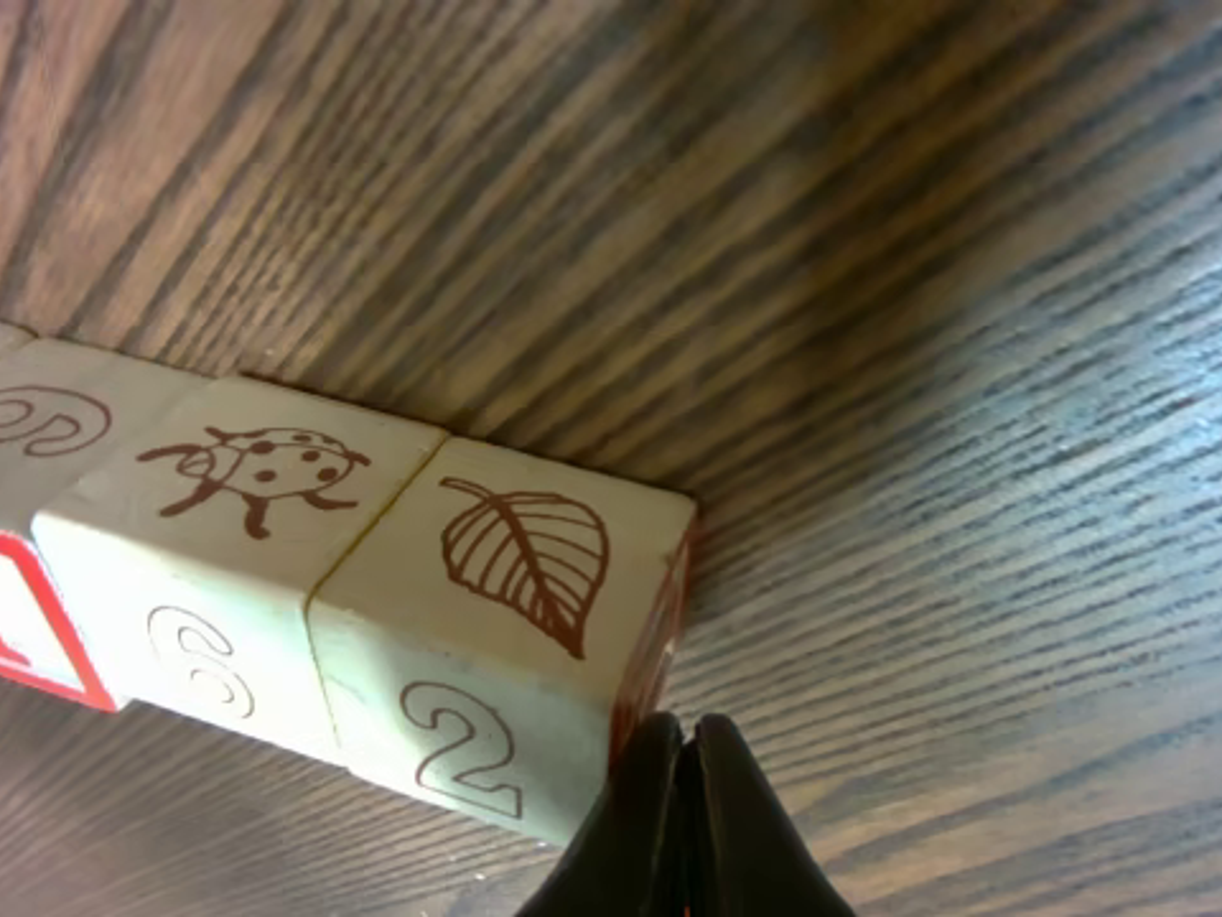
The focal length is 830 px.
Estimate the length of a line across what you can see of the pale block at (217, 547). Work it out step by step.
Real span ≈ 4.0 cm
Opposite edges: (166, 706), (270, 386)
Span in pixels = √((270 - 166)² + (706 - 386)²) = 336 px
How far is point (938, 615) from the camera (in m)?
0.10
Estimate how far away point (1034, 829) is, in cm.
11.3
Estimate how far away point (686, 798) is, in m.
0.08
